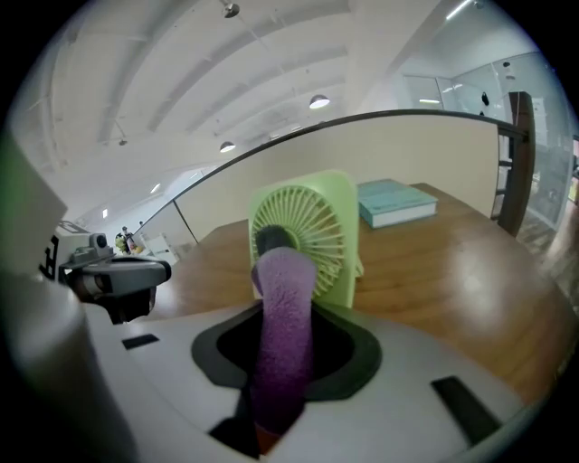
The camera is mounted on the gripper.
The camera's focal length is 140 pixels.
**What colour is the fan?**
The fan is light green.

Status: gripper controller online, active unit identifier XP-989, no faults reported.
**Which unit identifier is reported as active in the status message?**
XP-989

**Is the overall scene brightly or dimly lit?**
Brightly

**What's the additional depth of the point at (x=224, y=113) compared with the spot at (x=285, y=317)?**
~299.4 centimeters

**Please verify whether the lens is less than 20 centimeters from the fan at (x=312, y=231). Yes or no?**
yes

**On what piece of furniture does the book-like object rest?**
The book-like object rests on a wooden table.

